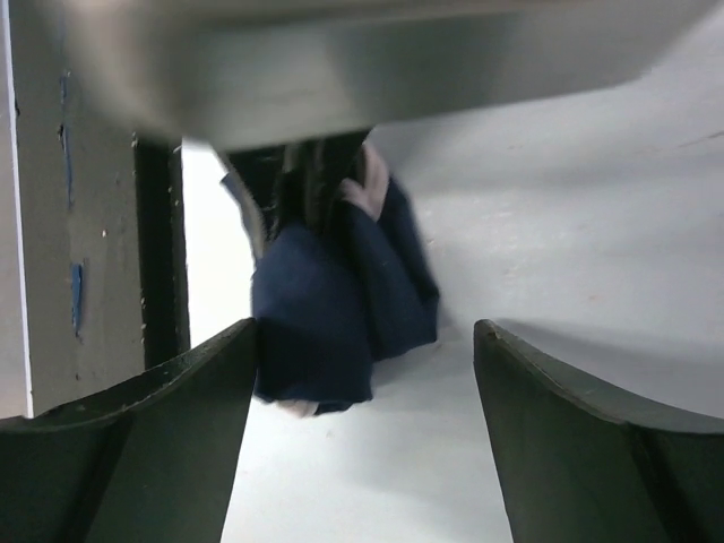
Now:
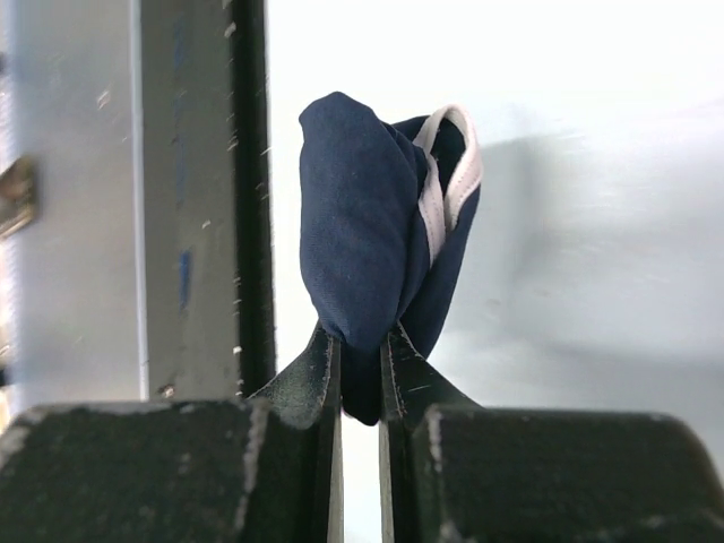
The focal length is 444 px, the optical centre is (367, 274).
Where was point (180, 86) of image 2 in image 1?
[66, 63]
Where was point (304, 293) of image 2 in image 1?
[224, 321]
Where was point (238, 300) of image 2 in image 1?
[145, 323]
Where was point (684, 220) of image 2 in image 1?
[644, 270]
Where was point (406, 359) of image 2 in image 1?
on the gripper
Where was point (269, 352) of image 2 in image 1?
hidden
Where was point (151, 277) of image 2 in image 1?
[36, 291]
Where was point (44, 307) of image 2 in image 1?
out of view
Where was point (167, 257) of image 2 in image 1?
[57, 268]
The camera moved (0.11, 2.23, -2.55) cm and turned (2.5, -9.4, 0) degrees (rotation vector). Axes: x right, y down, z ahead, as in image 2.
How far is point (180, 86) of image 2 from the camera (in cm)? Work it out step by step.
Same point in image 1: (66, 63)
Lens distortion: small
Without the rotation = (66, 63) rotated by (-2.5, 9.4, 0) degrees = (167, 103)
Parallax in y = 103 - 86 = 17 px
Pixels from centre = 103 - 274 = -171 px
Depth = (focal length × move down - pixels from centre × move ahead) / parallax = (444 × 2.23 - (-171) × (-2.55)) / 17 = (990.12 - 436.05) / 17 = 554.07 / 17 = 32.6 cm
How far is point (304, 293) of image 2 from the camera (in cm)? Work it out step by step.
Same point in image 1: (224, 321)
Lens distortion: small
Without the rotation = (224, 321) rotated by (-2.5, 9.4, 0) degrees = (300, 339)
Parallax in y = 339 - 293 = 46 px
Pixels from centre = 339 - 274 = 65 px
Depth = (focal length × move down - pixels from centre × move ahead) / parallax = (444 × 2.23 - 65 × (-2.55)) / 46 = (990.12 - (-165.75)) / 46 = 1155.87 / 46 = 25.1 cm
